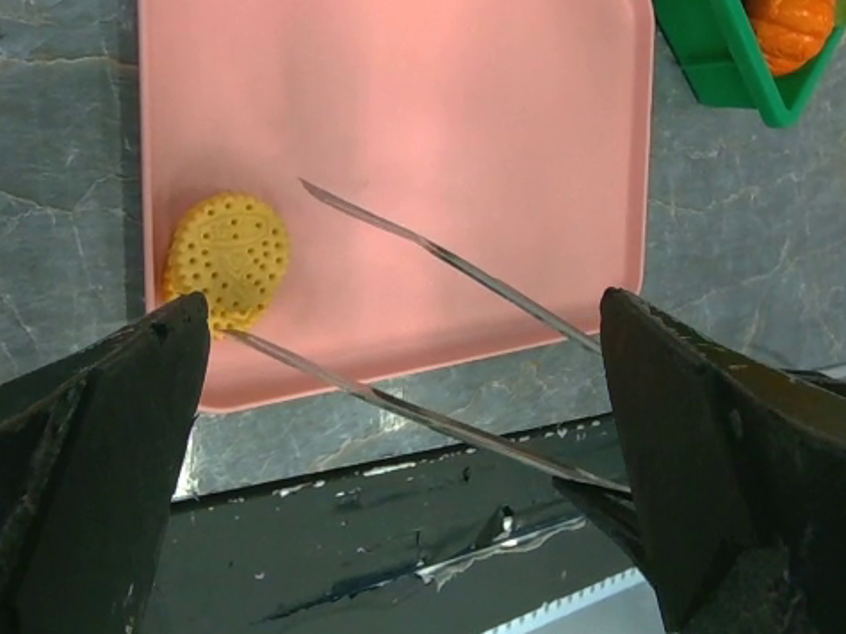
[INFO] fingertips to the pink tray at (446, 73): 227 mm
[INFO] the round orange biscuit at (228, 253) ahead of fingertips along the tool axis: 86 mm
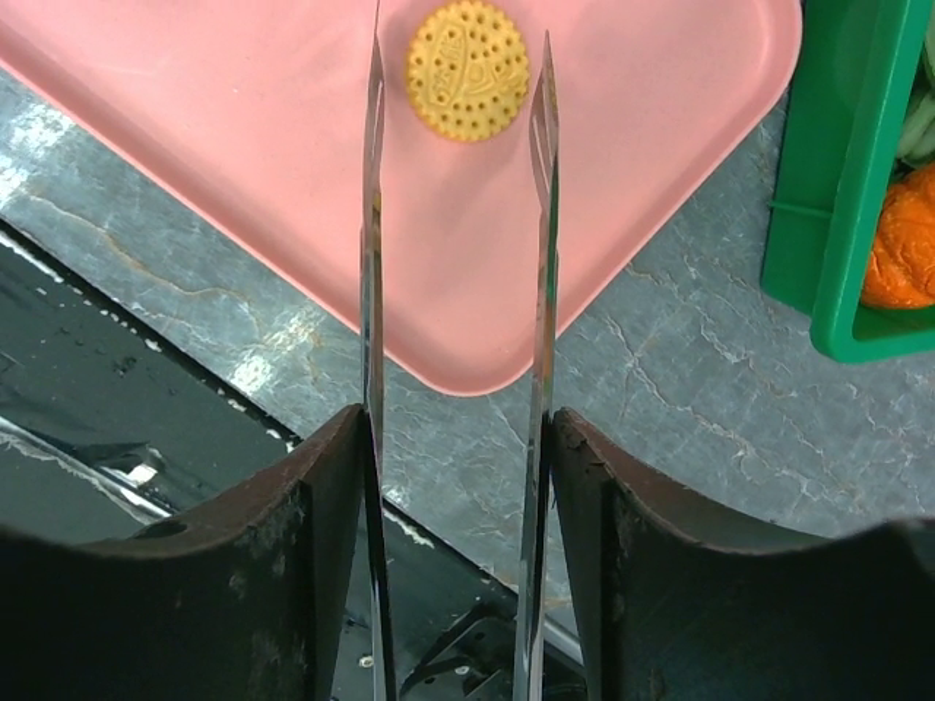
[INFO] fingertips to the green basket at (862, 47): 212 mm
[INFO] the tray at (231, 101) ahead of fingertips along the tool axis: 119 mm
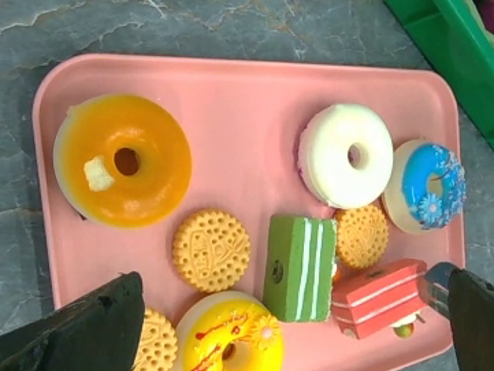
[INFO] fingertips to the orange donut at (121, 151): 156 mm
[INFO] the pink tray at (242, 111) ahead of fingertips along the tool axis: 181 mm
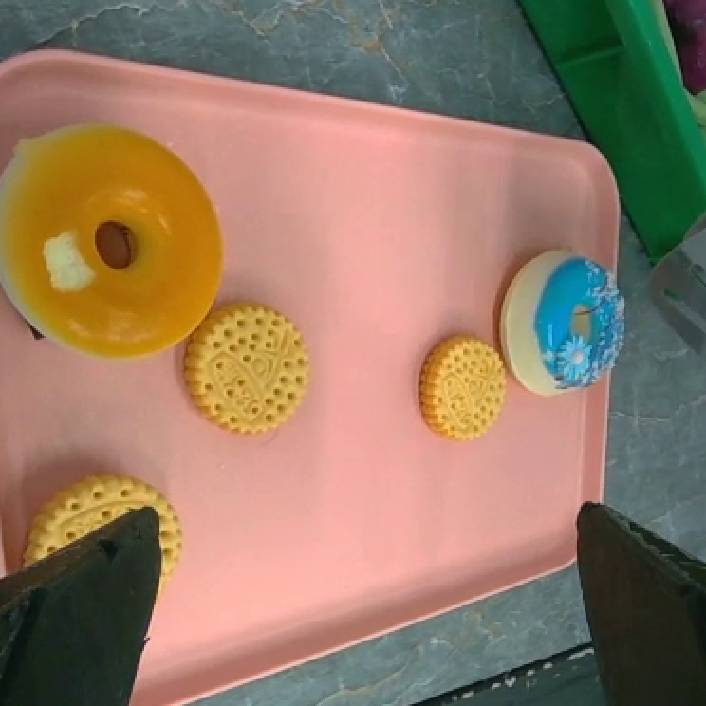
[INFO] fingertips to the orange iced donut at (105, 236): 128 mm
[INFO] the biscuit at (247, 359) ahead of fingertips along the tool axis: 111 mm
